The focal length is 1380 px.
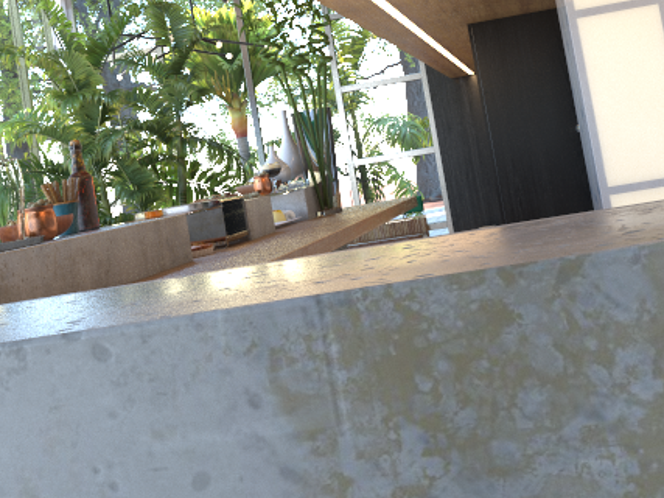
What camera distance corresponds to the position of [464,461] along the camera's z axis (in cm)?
63

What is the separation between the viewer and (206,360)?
65 cm

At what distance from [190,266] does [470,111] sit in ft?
35.8

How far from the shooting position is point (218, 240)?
495 centimetres

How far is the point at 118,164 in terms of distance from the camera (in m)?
11.6

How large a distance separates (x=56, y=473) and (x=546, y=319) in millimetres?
238

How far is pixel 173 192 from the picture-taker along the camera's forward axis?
12.4 meters

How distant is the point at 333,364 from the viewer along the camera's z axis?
0.64 metres

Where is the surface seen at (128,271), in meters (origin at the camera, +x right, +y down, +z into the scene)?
(-0.55, 0.06, 3.78)

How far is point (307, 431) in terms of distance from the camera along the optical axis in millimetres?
644

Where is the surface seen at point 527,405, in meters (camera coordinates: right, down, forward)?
(0.09, 0.07, 0.63)

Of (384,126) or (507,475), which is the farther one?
(384,126)

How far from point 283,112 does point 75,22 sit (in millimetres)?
9262

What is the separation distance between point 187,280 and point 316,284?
220 mm

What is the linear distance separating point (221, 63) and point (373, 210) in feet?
30.7

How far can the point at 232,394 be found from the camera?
0.65 m

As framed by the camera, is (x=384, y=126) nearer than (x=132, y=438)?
No

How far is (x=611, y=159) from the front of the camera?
5026 mm

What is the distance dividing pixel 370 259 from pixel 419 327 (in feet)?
0.62

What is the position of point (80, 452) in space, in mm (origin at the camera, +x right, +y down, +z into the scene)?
(-117, 93, 661)

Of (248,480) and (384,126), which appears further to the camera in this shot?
(384,126)
